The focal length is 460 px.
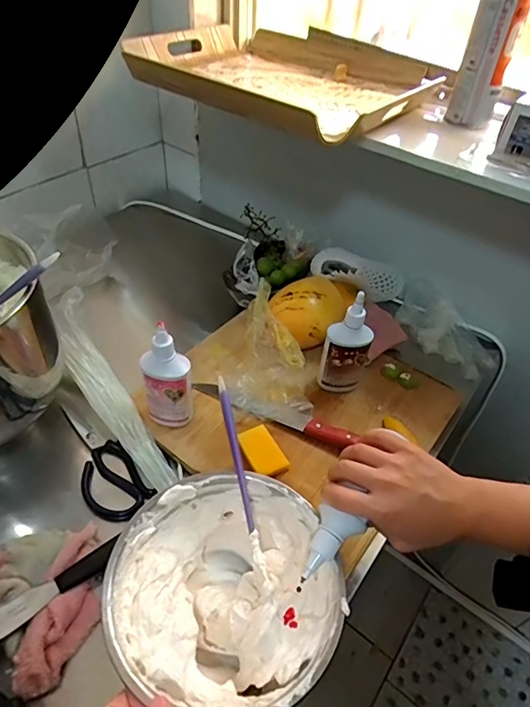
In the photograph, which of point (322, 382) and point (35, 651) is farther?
point (322, 382)

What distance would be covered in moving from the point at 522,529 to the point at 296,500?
0.658 ft

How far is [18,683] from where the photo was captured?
392mm

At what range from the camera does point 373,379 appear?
26.25 inches

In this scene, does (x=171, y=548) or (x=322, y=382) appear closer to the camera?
(x=171, y=548)

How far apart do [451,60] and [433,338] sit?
681mm

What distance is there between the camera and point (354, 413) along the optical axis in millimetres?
634

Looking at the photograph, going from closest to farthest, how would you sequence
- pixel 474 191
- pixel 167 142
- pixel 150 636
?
pixel 150 636, pixel 474 191, pixel 167 142

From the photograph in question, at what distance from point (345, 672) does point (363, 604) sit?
0.157 m

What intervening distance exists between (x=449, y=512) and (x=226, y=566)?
244 millimetres

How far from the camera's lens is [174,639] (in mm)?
394

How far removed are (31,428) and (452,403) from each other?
1.931 feet

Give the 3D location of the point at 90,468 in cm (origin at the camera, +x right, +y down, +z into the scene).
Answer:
(-21.3, 14.1, 55.9)

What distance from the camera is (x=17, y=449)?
0.623 m

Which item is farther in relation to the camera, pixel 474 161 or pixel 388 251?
pixel 388 251

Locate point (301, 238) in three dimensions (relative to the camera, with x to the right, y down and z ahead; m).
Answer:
(0.061, -0.194, 0.772)

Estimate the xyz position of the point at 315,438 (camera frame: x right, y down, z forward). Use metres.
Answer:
(0.065, 0.109, 0.590)

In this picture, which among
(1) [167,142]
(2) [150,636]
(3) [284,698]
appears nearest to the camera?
(3) [284,698]

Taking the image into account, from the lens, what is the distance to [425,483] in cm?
39.3

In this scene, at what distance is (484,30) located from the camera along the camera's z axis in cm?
57.2

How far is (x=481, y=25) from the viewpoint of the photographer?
583 mm

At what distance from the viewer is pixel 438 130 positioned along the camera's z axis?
2.223 ft

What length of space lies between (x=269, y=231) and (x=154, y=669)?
27.92 inches
